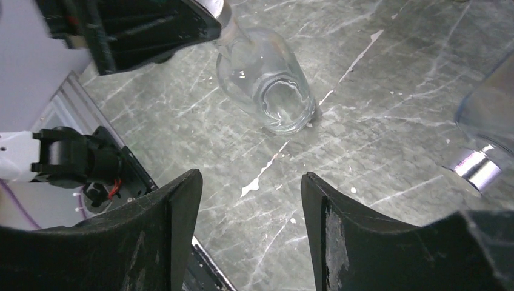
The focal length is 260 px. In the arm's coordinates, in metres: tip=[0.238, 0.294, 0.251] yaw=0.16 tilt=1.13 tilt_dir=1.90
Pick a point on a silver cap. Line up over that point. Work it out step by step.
Silver cap: pixel (473, 171)
Going straight down, the gripper lands at: (317, 195)
Gap right in the picture: about 0.136 m
Gap up in the picture: about 0.008 m
Picture right, in the arm's axes = (cos(yaw), sin(yaw)) = (cos(0.16), sin(0.16)) = (0.987, 0.159)
Picture up, in the arm's axes = (-sin(yaw), cos(yaw)) = (-0.159, 0.987)
Move = gap right * picture right + gap up * picture up = 0.136 * (0.987, 0.159) + 0.008 * (-0.159, 0.987) = (0.133, 0.030) m
Target = tip + move = (0.238, 0.294) + (0.133, 0.030) = (0.371, 0.324) m
Length of the move = sqrt(0.133^2 + 0.030^2) = 0.136 m
Lined up before moving (within 0.02 m)? 0.136 >= 0.02, so no
